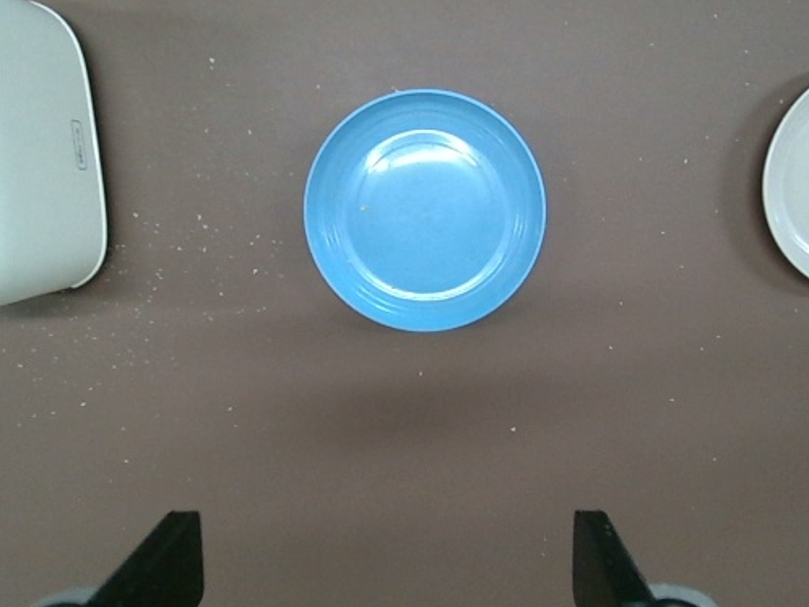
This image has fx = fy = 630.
### What's the minimum gripper opening that fits around the blue plate, in centimetres? Leave out the unit.
19.8

### Compute the depth of the blue plate in camera coordinates. Use centimetres. Leave out the unit.
53.4

